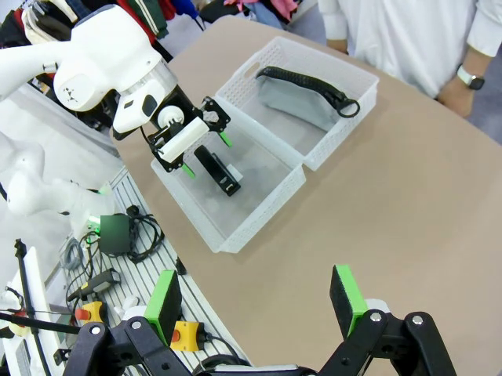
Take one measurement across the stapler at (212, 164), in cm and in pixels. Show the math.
Real size ≈ 12.4 cm
Endpoints: (198, 146), (235, 192)
Size in the image = √((235 − 198)² + (192 − 146)²) = 59 px
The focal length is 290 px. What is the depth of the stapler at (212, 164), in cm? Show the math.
Distance from the camera = focal length × real size ÷ size in the image = 290 × 12.4 ÷ 59 = 60.9 cm
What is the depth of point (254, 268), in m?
0.51
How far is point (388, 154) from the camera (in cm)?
47.3
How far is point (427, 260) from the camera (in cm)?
38.1
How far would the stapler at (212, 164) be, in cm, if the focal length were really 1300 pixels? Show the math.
Distance from the camera = focal length × real size ÷ size in the image = 1300 × 12.4 ÷ 59 = 273.2 cm
